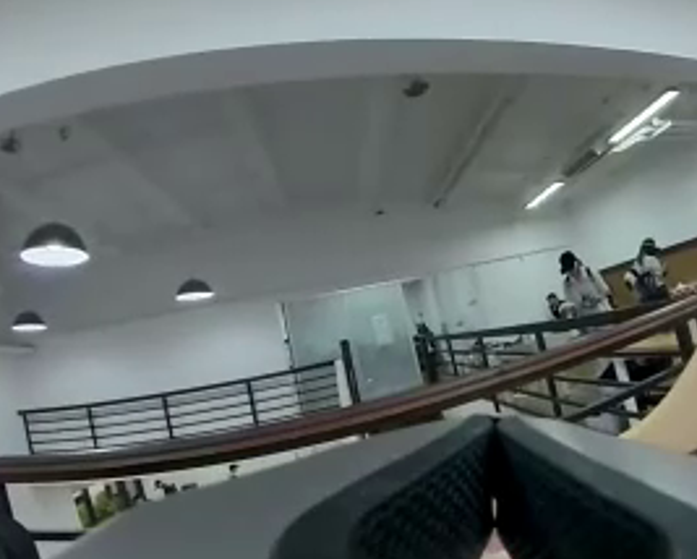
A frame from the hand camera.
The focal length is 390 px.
[INFO] depth at the spot at pixel (x=325, y=168): 4.98 m
[INFO] nearest pick (the spot at pixel (x=546, y=14), the spot at pixel (x=445, y=296)): the spot at pixel (x=546, y=14)
[INFO] depth difference (the spot at pixel (x=531, y=197) farther than the spot at pixel (x=619, y=257)): 0.86 m
